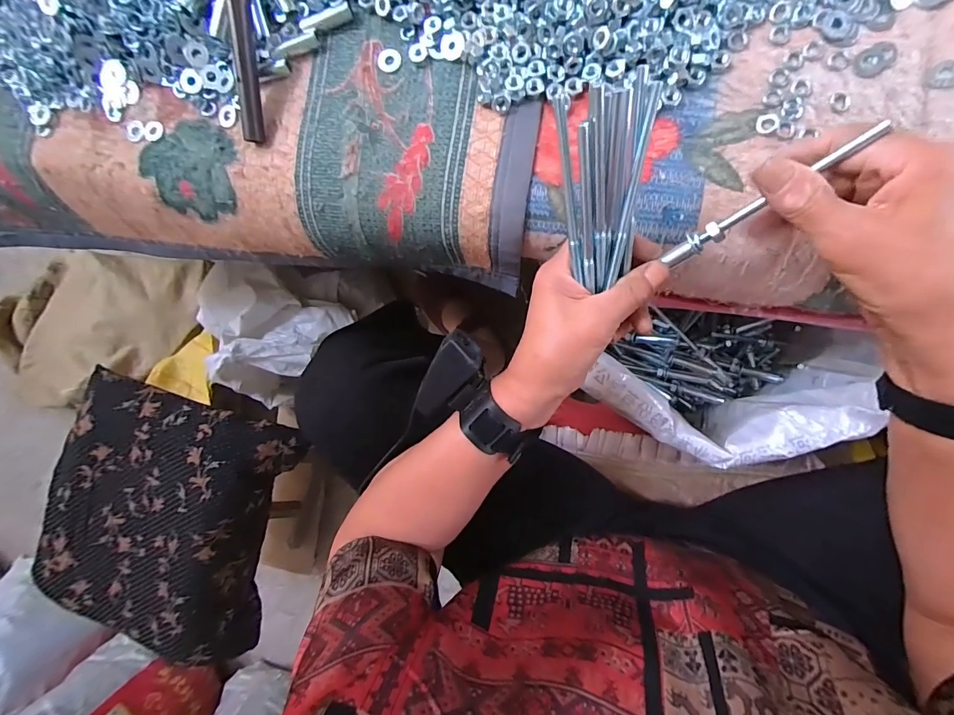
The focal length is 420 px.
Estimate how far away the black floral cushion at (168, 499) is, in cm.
60.8
